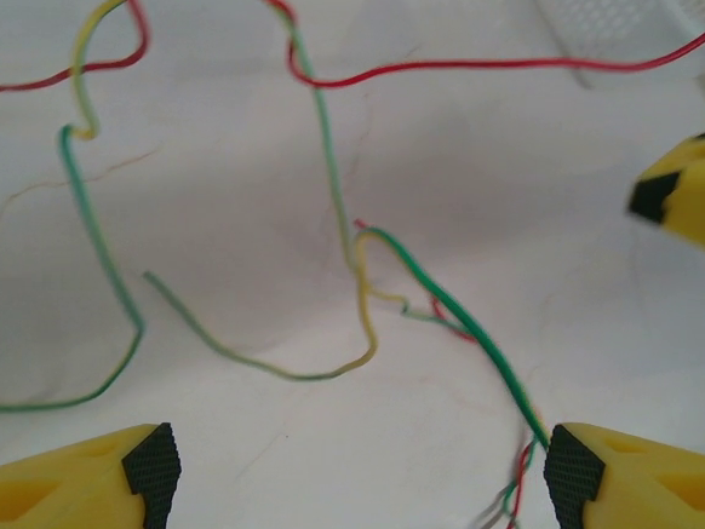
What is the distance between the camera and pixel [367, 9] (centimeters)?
37.0 centimeters
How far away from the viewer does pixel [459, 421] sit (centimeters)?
27.2 centimeters
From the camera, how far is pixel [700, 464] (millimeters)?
71 millimeters
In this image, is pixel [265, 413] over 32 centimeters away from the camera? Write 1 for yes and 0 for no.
0
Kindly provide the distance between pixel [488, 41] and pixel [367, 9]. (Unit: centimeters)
12.0 centimeters
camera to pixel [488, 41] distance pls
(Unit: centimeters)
42.1 centimeters
